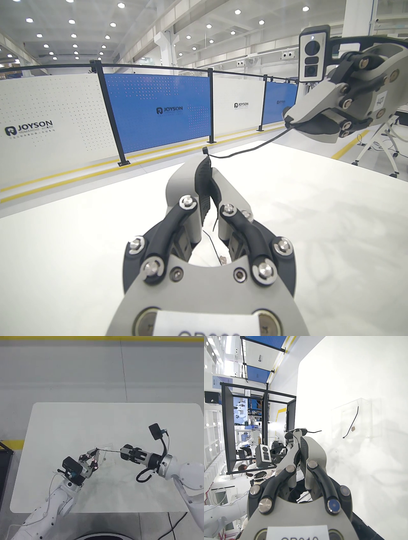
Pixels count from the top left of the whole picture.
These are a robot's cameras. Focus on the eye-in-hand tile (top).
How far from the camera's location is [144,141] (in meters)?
2.026

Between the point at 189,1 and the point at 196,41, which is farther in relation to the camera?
the point at 196,41

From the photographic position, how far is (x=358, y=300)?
15.9 centimetres

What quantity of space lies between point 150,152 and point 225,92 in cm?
153.5

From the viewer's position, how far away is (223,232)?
8.9cm

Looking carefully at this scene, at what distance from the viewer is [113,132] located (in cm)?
174.7

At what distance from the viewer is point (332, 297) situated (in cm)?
16.8

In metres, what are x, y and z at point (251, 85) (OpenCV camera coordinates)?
(0.824, -1.524, 2.762)

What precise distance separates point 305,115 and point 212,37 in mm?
6468

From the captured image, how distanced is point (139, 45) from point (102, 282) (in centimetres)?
679.9

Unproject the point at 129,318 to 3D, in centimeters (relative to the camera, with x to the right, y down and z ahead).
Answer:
(-2.7, 5.1, 4.8)

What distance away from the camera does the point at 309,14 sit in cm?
367.2

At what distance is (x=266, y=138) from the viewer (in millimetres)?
3010

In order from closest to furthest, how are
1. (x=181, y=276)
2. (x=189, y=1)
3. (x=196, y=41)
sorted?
(x=181, y=276), (x=189, y=1), (x=196, y=41)

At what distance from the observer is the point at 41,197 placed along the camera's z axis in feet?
4.638

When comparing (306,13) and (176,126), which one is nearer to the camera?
(176,126)

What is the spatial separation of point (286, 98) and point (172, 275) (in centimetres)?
420.1
